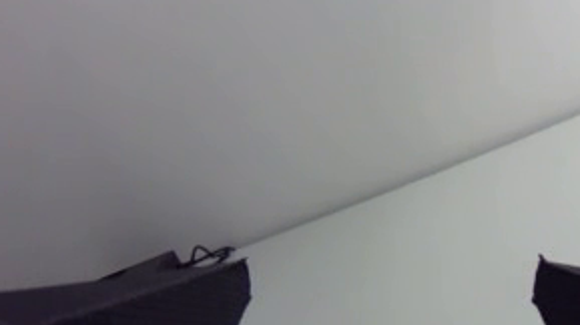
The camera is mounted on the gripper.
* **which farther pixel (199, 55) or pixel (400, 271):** Pixel (199, 55)
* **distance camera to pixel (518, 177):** 57.7 centimeters
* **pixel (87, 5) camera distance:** 82.5 centimeters
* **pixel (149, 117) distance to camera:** 86.4 centimeters
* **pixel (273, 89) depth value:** 79.9 centimeters
